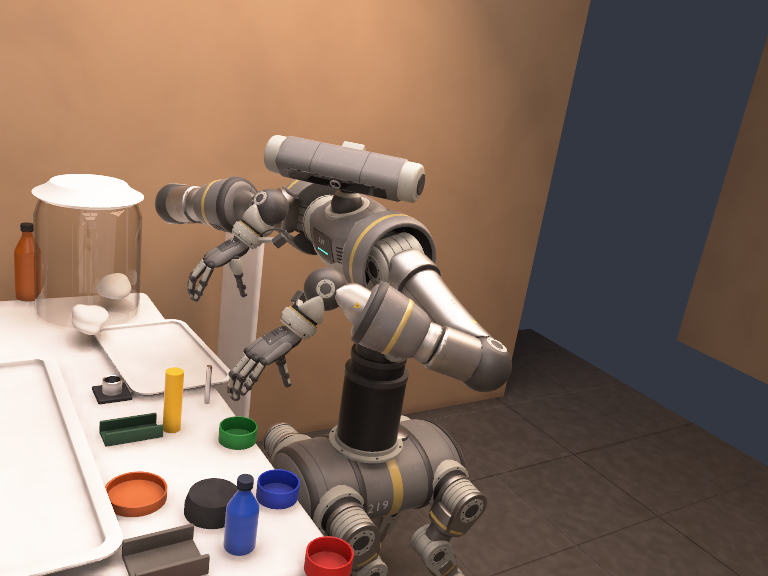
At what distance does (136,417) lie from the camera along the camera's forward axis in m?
1.440

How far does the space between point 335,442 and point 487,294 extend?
157.1 cm

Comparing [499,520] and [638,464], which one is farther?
[638,464]

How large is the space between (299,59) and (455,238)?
3.378ft

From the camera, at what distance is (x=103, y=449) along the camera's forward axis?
1.367 metres

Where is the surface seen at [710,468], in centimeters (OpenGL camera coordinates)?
(144.8, -80.0, -319.6)

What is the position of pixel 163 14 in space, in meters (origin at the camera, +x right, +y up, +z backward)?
(-0.656, 0.814, -2.144)

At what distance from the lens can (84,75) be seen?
2.091 m

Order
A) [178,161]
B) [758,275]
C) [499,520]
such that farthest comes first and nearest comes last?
1. [758,275]
2. [499,520]
3. [178,161]

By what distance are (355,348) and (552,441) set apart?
5.641 feet

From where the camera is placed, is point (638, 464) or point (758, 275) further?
point (758, 275)

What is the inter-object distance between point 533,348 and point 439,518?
2.493 m

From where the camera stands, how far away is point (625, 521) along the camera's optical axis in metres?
2.727

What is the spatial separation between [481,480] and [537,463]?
0.316 metres

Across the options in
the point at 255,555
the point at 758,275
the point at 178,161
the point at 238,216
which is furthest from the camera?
the point at 758,275

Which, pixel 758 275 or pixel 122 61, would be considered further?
pixel 758 275

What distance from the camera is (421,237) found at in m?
1.535

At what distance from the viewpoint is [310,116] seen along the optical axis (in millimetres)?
2508

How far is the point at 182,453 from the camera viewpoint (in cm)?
139.1

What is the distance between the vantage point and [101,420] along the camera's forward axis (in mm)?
1459

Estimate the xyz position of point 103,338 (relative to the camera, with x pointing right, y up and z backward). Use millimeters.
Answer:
(-699, -126, -1796)

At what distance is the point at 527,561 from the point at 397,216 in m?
1.513

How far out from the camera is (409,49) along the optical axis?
8.590 feet
